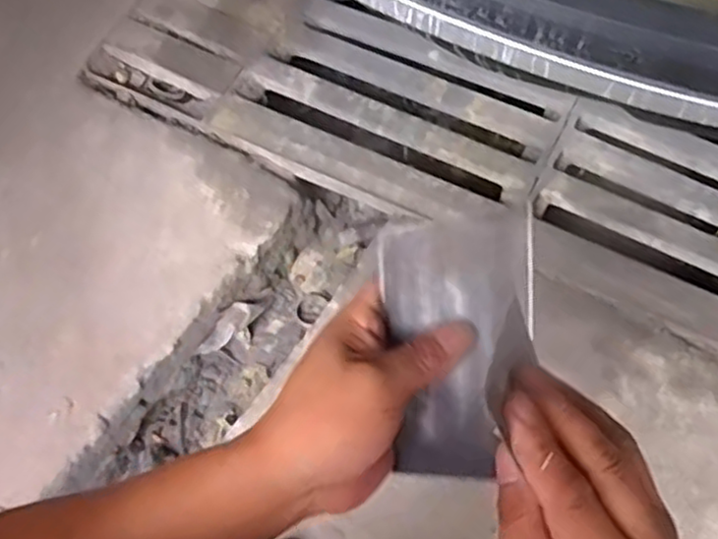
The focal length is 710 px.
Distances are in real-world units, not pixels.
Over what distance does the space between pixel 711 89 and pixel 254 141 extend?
107.3 cm

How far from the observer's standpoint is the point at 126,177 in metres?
1.718

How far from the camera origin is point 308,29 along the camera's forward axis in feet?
6.411

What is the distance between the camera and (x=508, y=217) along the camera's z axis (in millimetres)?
1664

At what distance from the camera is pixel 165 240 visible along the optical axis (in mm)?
1623

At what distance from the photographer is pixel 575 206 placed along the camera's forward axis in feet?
5.456

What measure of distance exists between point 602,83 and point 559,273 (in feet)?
1.718

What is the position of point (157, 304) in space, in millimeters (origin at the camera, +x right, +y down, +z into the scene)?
(-444, 77, 1567)

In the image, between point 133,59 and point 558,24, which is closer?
point 558,24

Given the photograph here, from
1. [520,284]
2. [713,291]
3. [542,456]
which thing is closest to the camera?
[542,456]

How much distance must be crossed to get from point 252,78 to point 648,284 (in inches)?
43.11

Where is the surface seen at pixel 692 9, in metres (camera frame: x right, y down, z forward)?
(0.458, -0.357, 0.975)

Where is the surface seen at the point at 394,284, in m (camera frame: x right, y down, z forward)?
(0.018, 0.008, 0.360)

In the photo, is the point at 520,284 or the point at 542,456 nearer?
the point at 542,456

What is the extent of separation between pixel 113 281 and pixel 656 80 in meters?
1.171

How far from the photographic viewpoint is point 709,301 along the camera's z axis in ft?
5.074

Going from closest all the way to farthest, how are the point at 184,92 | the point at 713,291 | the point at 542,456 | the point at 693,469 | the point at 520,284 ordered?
the point at 542,456, the point at 520,284, the point at 693,469, the point at 713,291, the point at 184,92

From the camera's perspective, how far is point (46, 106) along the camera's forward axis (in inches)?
70.58

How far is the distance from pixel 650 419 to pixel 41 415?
4.101ft

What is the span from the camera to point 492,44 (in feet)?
3.787

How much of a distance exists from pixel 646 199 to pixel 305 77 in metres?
0.889

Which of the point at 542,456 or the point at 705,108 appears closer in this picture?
the point at 542,456

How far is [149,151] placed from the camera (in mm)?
1752
